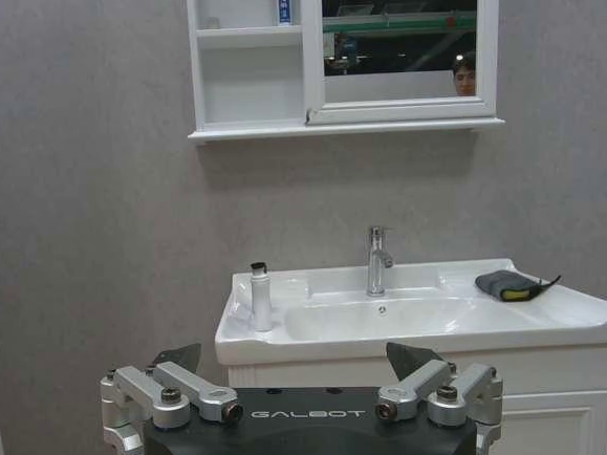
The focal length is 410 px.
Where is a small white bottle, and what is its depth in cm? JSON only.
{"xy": [262, 298], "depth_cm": 87.9}
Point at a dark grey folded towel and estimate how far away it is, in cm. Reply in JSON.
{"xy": [505, 284], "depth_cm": 101.3}
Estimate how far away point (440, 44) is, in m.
1.021
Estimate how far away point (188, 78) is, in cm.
109.7
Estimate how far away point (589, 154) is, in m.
1.156
